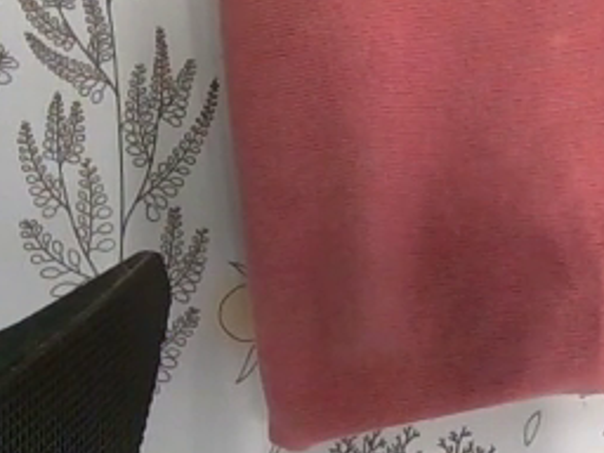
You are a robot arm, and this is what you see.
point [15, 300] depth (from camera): 7.2 inches.
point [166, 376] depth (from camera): 7.4 inches.
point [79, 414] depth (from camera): 4.5 inches.
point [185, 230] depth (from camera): 7.1 inches.
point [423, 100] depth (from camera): 6.3 inches.
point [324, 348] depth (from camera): 6.8 inches.
